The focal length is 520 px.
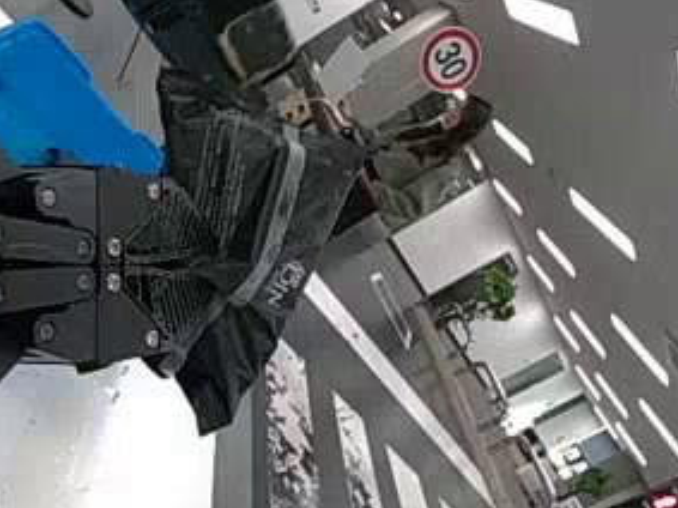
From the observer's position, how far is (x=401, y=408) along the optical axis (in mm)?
4575

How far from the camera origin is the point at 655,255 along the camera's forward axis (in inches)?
178.19

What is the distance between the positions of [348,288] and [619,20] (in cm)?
340.5

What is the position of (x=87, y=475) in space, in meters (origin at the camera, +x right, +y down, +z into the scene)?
(-0.197, 0.175, 0.421)

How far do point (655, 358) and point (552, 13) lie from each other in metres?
4.342

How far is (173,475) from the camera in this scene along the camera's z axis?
19.96 inches

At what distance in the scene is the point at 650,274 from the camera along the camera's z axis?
15.956 feet

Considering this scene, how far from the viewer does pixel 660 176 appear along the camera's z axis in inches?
144.40

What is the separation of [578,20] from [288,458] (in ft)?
11.451

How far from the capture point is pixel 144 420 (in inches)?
20.17

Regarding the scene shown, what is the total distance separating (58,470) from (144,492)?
8.8 centimetres

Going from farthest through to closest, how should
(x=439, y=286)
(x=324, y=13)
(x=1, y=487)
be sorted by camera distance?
(x=439, y=286) > (x=324, y=13) > (x=1, y=487)

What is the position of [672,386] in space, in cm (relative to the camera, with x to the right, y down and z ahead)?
(414.1, 165.6, 610.7)

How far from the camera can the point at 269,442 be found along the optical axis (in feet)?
7.443

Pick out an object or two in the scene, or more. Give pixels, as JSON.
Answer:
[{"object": "crumpled black package", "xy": [264, 216]}]

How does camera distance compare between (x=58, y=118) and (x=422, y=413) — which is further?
(x=422, y=413)

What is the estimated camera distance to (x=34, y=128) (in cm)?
60.0

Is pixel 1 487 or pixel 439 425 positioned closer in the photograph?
pixel 1 487
